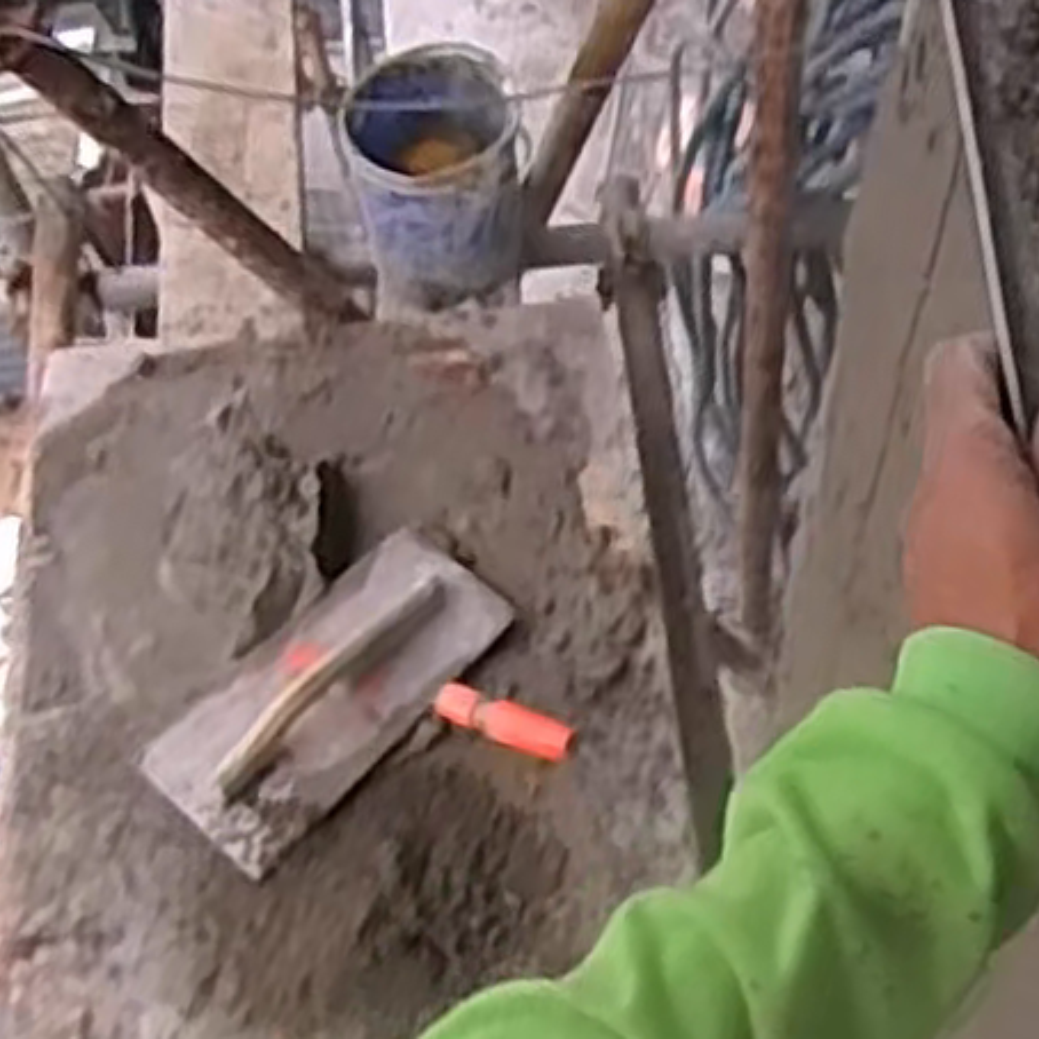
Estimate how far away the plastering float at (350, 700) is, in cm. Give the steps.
Edge pixels: (194, 825), (463, 565)
True size ≈ 33.6 cm
Size in the image = √((463 − 194)² + (825 − 565)²) = 374 px
Focal length ≈ 1600 px
Distance = focal length × true size / size in the image = 1600 × 33.6 / 374 = 143.7 cm
